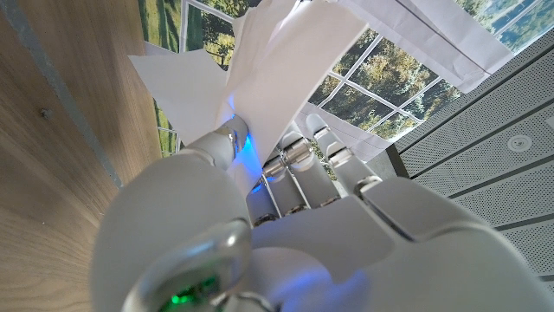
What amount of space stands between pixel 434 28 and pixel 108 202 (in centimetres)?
73.2

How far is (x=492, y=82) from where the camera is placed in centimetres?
102.9

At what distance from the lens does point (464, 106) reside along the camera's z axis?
1.130 m

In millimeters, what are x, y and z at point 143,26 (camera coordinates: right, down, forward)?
(-277, -263, 412)

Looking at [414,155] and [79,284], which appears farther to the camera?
[414,155]

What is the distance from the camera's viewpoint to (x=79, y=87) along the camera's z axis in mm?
252

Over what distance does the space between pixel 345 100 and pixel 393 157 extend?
1202mm

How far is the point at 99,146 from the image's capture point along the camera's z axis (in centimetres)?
32.0

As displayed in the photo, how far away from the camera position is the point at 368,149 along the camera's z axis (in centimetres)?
75.2

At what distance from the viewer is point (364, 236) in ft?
0.201

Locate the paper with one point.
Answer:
(279, 77)

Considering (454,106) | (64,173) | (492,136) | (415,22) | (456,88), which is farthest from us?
(454,106)

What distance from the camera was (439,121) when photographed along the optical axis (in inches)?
48.89

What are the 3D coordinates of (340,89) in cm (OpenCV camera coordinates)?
(18.9, -18.0, 53.6)

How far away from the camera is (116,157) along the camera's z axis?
1.257 ft

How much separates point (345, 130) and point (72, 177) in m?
0.681

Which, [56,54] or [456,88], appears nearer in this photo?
[56,54]

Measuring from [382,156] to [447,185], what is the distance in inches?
17.39
